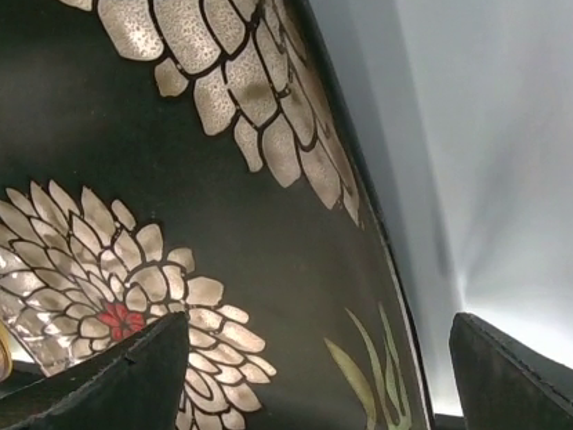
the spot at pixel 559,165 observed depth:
12.1 cm
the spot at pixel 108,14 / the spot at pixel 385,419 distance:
14.4 cm
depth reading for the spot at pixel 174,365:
13.4 cm
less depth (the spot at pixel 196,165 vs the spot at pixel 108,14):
The spot at pixel 108,14
